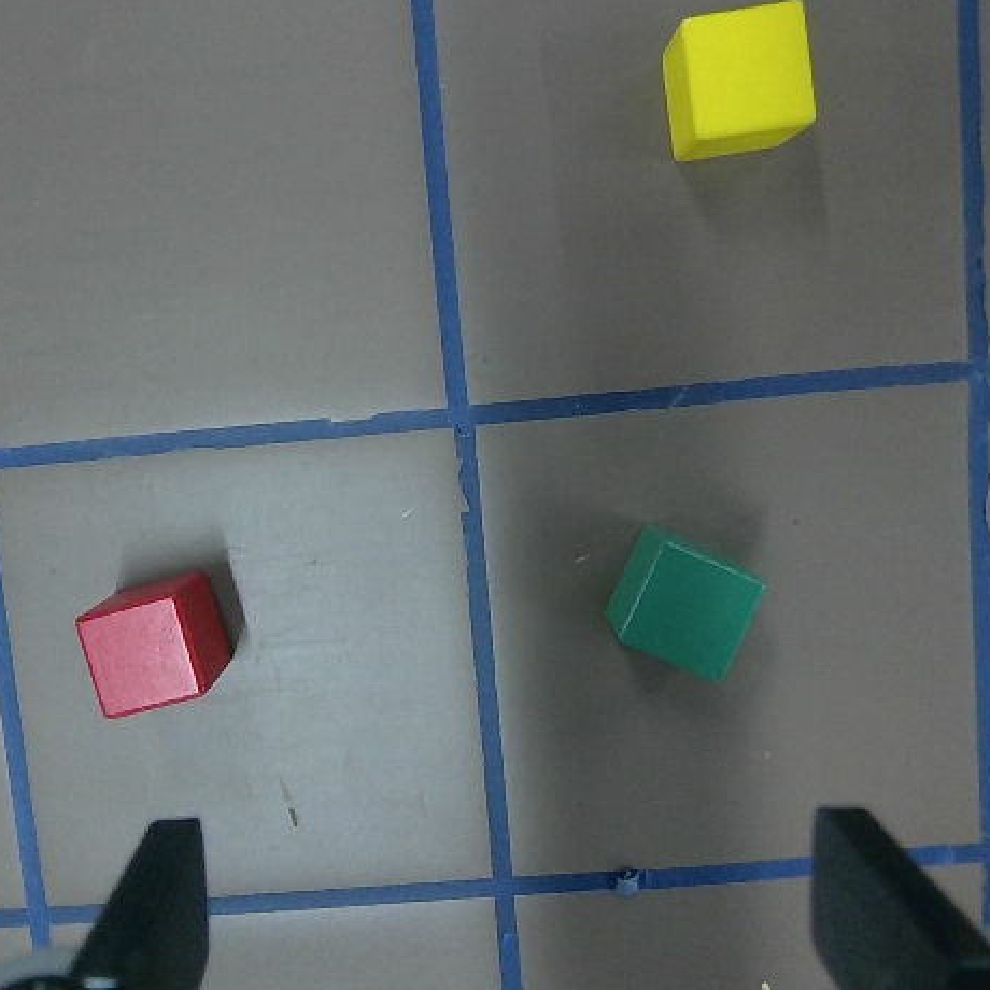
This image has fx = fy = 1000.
Prompt: With the red block seen at (156,646) as the goal, is the required motion of the yellow cube seen at (734,65) to the left or to the right in the image?
a: right b: left
Response: b

Prompt: Would a person carrying the red block seen at (156,646) over to the green cube seen at (683,607) have to move it toward the right or the left side of the photo?
a: left b: right
Response: b

Prompt: In the image, should the green cube seen at (683,607) move up or down to reach the yellow cube seen at (734,65)?
a: up b: down
Response: a

Prompt: Toward the yellow cube seen at (734,65), does the red block seen at (156,646) need to move up or down in the image?
a: up b: down
Response: a

